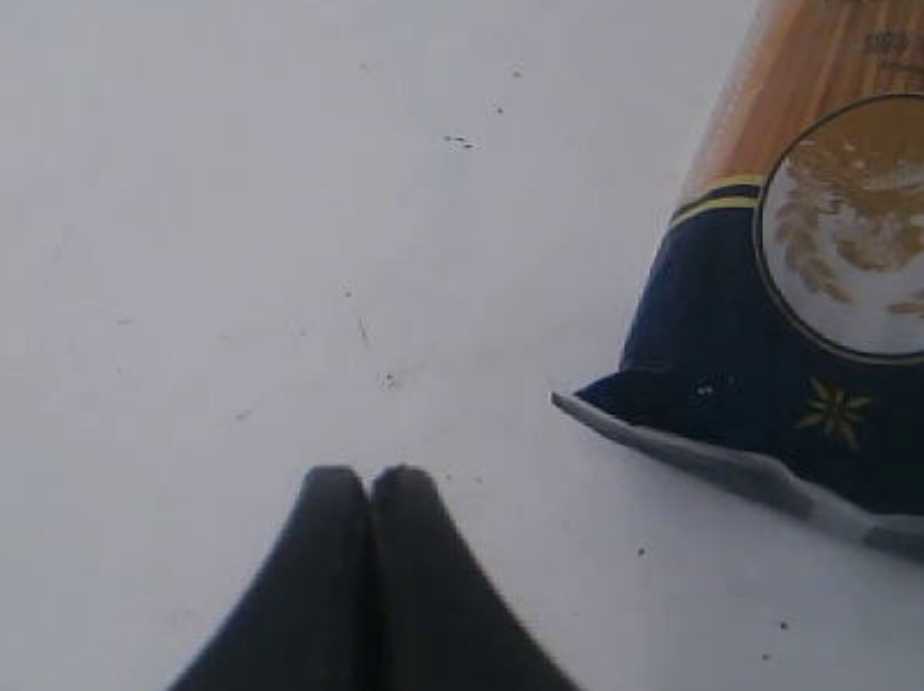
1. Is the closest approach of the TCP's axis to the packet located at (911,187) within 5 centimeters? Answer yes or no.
no
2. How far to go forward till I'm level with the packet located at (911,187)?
approximately 13.6 centimeters
